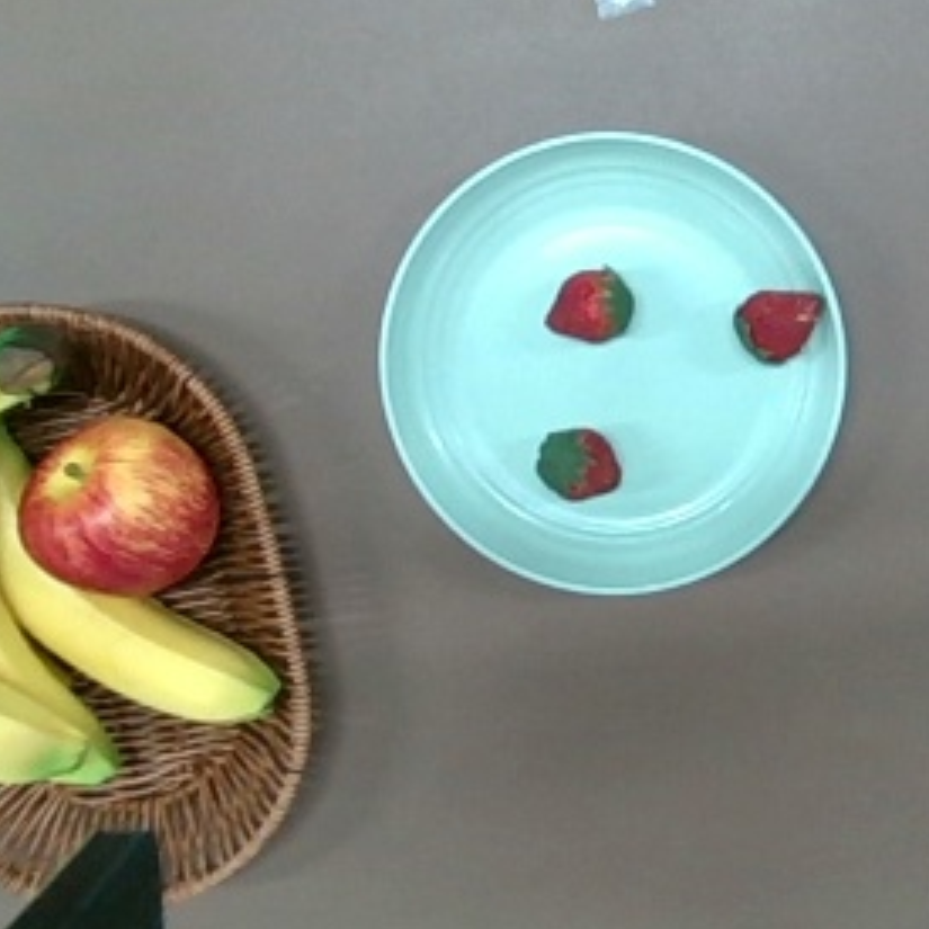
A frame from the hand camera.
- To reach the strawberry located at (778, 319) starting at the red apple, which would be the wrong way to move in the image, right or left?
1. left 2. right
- 1
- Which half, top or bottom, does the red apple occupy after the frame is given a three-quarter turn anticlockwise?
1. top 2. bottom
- 1
